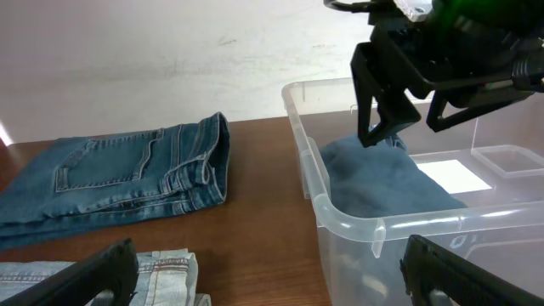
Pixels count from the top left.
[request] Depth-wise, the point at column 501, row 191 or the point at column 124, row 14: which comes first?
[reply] The point at column 501, row 191, I think.
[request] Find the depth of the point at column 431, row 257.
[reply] That's 80 millimetres.
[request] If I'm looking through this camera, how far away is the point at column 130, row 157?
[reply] Close to 428 millimetres.
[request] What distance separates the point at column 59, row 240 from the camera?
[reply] Looks like 352 millimetres.
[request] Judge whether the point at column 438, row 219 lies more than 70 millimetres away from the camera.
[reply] yep
